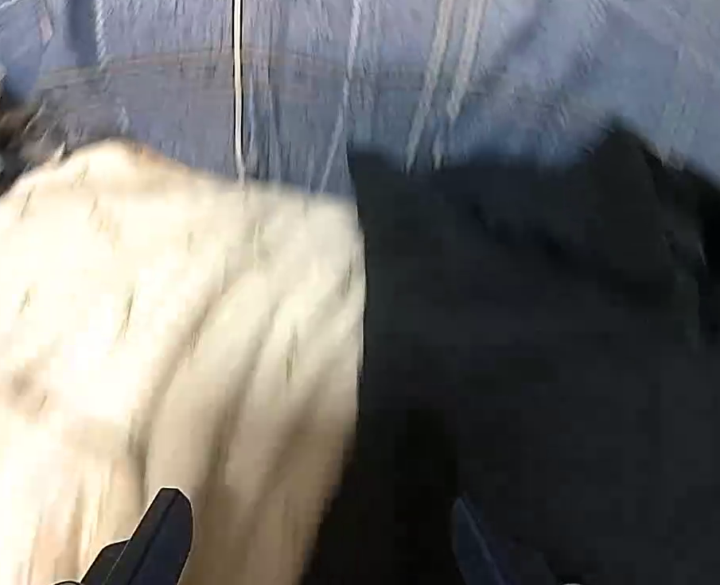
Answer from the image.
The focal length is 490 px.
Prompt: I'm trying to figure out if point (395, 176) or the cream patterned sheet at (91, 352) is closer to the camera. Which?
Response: The cream patterned sheet at (91, 352).

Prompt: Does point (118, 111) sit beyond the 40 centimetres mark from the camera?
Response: No.

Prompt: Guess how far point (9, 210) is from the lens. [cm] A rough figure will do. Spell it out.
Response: Twenty-two centimetres.

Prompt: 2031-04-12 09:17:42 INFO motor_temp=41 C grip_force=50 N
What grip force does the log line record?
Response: The log line records a grip force of 50 N.

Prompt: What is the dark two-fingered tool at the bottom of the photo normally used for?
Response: It is used for grasping and picking things up.

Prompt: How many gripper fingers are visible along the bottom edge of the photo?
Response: Two

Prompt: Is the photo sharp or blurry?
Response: Blurry

